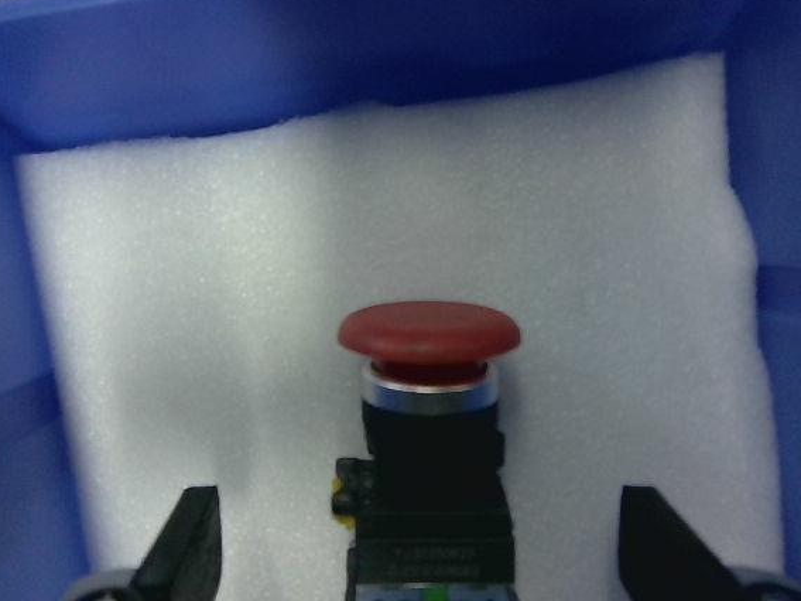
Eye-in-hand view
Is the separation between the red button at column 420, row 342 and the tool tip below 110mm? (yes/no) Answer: Yes.
